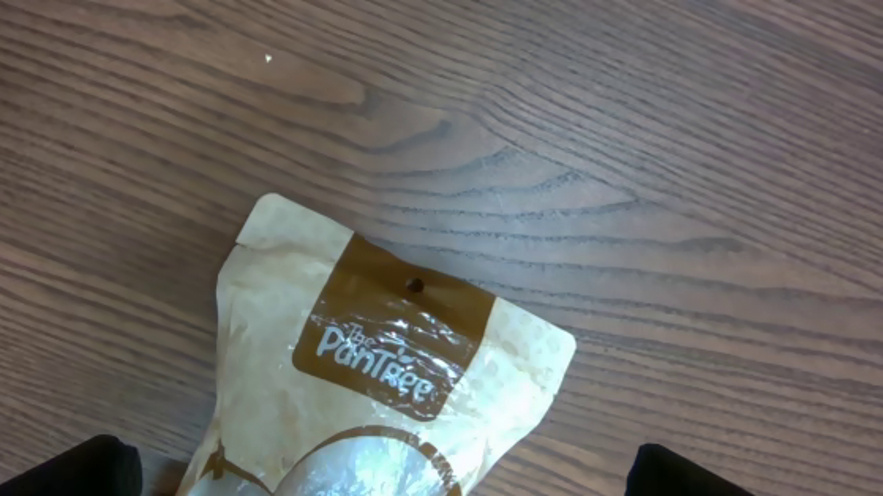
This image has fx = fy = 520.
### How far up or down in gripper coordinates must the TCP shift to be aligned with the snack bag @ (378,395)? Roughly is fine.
It's 7 centimetres down in the gripper's frame.

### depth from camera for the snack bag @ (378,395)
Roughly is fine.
Estimated at 22 centimetres.

